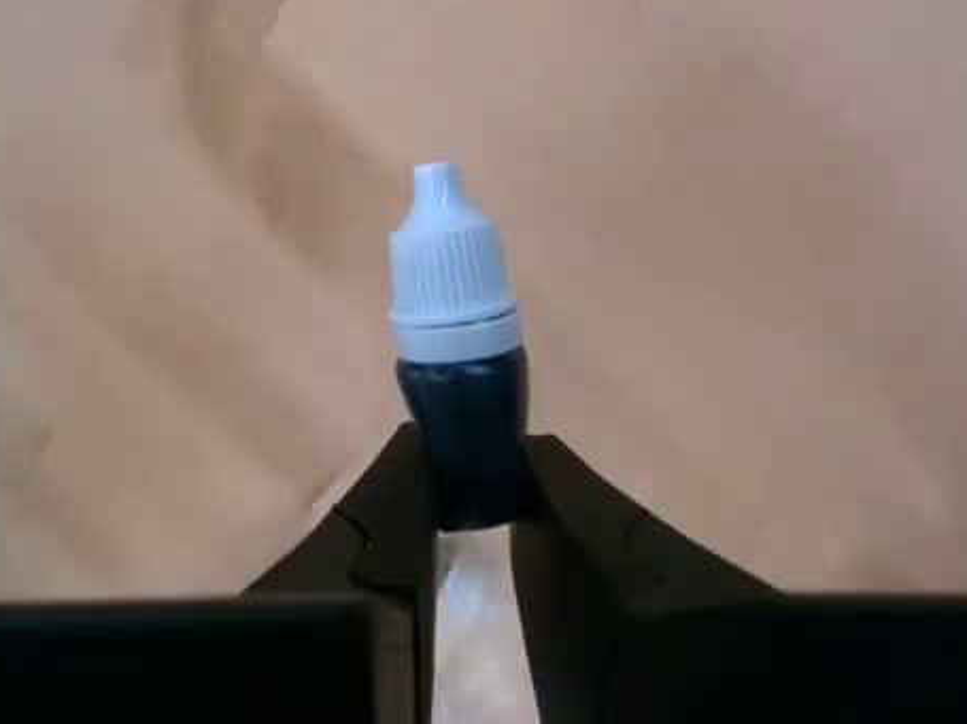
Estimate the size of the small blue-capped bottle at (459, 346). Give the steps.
Actual size ≈ 4.9 cm
Opposite edges: (439, 164), (479, 527)
Size in pixels = sqrt((479 - 439)^2 + (527 - 164)^2) = 365 px
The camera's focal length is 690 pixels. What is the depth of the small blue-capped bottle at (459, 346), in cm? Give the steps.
Distance = focal length * actual size / size in pixels = 690 * 4.9 / 365 = 9.3 cm
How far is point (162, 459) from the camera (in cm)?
31.1
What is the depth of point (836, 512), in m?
0.213
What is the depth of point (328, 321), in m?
0.256
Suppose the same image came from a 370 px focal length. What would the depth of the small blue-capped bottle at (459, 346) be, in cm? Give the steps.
Distance = focal length * actual size / size in pixels = 370 * 4.9 / 365 = 5.0 cm
